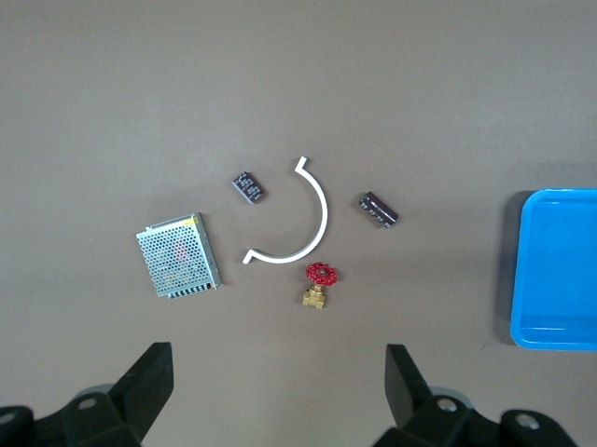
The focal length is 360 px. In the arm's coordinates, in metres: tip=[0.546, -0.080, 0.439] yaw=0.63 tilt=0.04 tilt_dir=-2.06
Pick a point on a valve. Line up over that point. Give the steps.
Valve: at (322, 275)
Where the gripper would land: (305, 236)
Offset right in the image ≈ 0.027 m
Offset up in the image ≈ -0.061 m
Image right, in the arm's axes = (cos(yaw), sin(yaw)) = (cos(0.63), sin(0.63)) = (0.808, 0.589)
Image up, in the arm's axes = (-sin(yaw), cos(yaw)) = (-0.589, 0.808)
Move = offset right × image right + offset up × image up = 0.027 × (0.808, 0.589) + (-0.061) × (-0.589, 0.808) = (0.058, -0.033) m
New position = tip + move = (0.546, -0.080) + (0.058, -0.033) = (0.604, -0.113) m
Distance to move = √(0.058² + (-0.033)²) = 0.067 m
Lined up before moving (within 0.02 m)? 0.067 ≥ 0.02, so no
